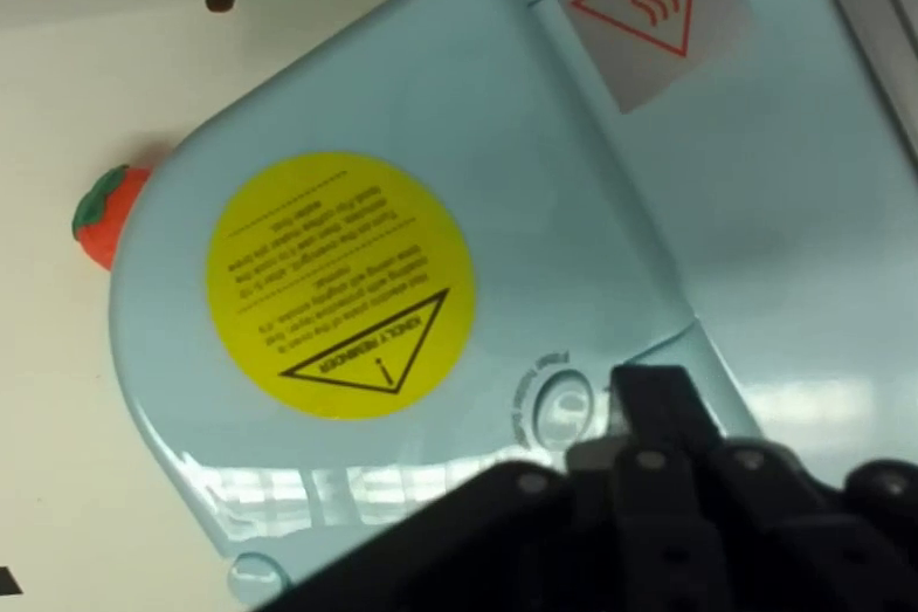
3 cm: is the yellow round sticker wider than that?
A) No
B) Yes

B

Can you tell how far the yellow round sticker is from the camera?
A) 60 cm
B) 34 cm
C) 20 cm
D) 103 cm

C

